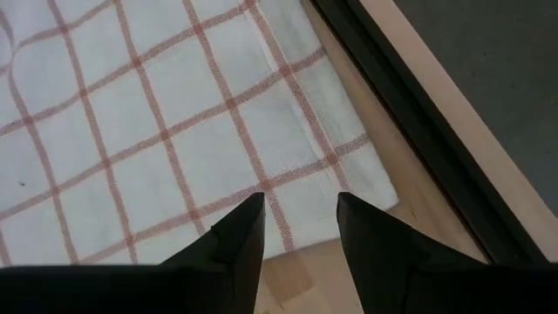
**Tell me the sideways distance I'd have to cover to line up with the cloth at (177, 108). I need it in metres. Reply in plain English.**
Centering the tool tip on the cloth at (177, 108) calls for a sideways translation of 0.089 m left.

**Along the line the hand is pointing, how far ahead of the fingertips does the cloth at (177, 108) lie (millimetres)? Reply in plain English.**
The forward offset of the cloth at (177, 108) from the gripper's fingertips along the approach axis is 126 mm.

